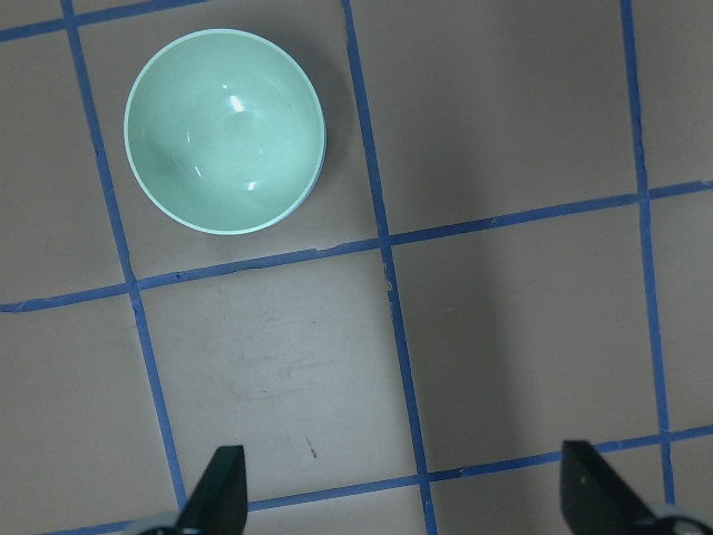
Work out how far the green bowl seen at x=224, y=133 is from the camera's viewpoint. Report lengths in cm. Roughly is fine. 46 centimetres.
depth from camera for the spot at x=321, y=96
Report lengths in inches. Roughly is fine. Around 18 inches.
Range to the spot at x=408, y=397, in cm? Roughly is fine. I'd estimate 50 centimetres.
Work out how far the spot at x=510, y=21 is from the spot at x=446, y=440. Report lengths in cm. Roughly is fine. That's roughly 39 centimetres.
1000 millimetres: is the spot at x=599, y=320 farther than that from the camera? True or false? false
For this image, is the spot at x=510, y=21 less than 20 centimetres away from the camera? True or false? false
